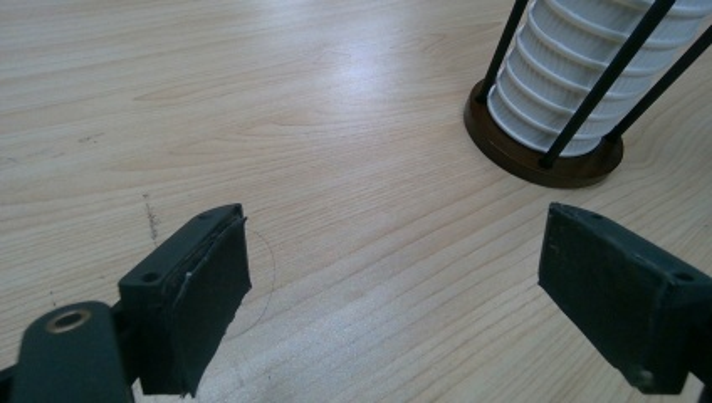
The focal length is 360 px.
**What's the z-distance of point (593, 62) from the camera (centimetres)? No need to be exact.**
Close to 18 centimetres.

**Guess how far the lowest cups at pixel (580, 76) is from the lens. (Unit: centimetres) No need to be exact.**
19 centimetres from the camera.

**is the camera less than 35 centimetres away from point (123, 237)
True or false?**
true

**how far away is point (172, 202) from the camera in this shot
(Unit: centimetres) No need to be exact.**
I'd estimate 18 centimetres.

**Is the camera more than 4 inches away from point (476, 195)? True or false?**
true

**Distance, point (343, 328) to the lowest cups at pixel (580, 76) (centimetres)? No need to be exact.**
About 17 centimetres, straight-line.

